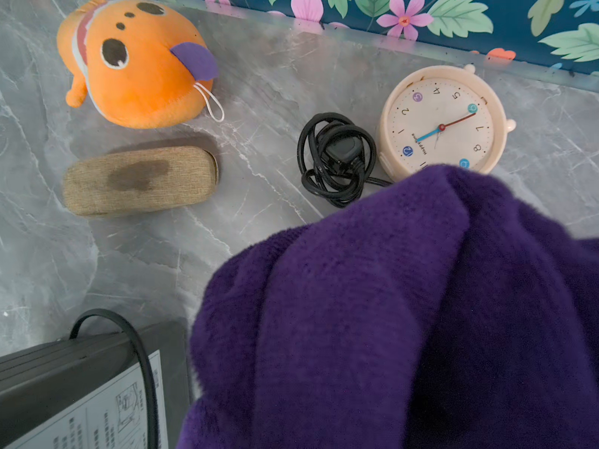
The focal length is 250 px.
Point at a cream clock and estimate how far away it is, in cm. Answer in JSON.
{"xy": [442, 120], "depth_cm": 26.6}
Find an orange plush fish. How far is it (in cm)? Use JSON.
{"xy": [133, 66], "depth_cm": 21.4}
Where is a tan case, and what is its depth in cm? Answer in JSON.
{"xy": [141, 180], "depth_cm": 26.2}
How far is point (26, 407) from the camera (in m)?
0.12
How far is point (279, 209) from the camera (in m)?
0.29
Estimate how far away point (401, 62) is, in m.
0.32
